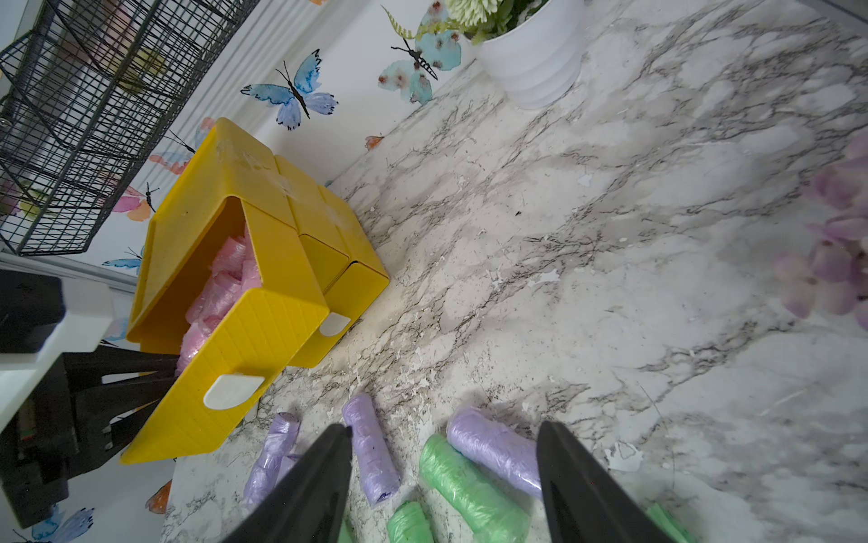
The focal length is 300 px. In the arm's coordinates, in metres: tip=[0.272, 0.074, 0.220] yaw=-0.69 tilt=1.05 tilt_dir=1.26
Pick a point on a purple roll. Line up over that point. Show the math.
Purple roll: at (483, 440)
Where the gripper would land: (578, 439)
Offset right in the image ~ -0.072 m
Offset up in the image ~ -0.001 m
Image right, in the arm's axes = (cos(yaw), sin(yaw)) = (cos(-0.69), sin(-0.69)) = (0.771, -0.637)
Image up, in the arm's axes = (-sin(yaw), cos(yaw)) = (0.637, 0.771)
Move = offset right * image right + offset up * image up = -0.072 * (0.771, -0.637) + (-0.001) * (0.637, 0.771) = (-0.056, 0.045) m
Goal = tip + move = (0.272, 0.074) + (-0.056, 0.045) = (0.216, 0.119) m
Length of the move = sqrt((-0.056)**2 + 0.045**2) = 0.072 m
Lined up already (within 0.02 m)? 0.072 >= 0.02, so no
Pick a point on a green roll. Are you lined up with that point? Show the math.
Green roll: at (405, 525)
Where the gripper would land: (578, 439)
Offset right in the image ~ -0.160 m
Offset up in the image ~ -0.069 m
Image right, in the arm's axes = (cos(yaw), sin(yaw)) = (cos(-0.69), sin(-0.69)) = (0.771, -0.637)
Image up, in the arm's axes = (-sin(yaw), cos(yaw)) = (0.637, 0.771)
Move = offset right * image right + offset up * image up = -0.160 * (0.771, -0.637) + (-0.069) * (0.637, 0.771) = (-0.167, 0.049) m
Goal = tip + move = (0.272, 0.074) + (-0.167, 0.049) = (0.105, 0.123) m
Length of the move = sqrt((-0.167)**2 + 0.049**2) = 0.174 m
Lined up (within 0.02 m)? 0.174 >= 0.02, so no
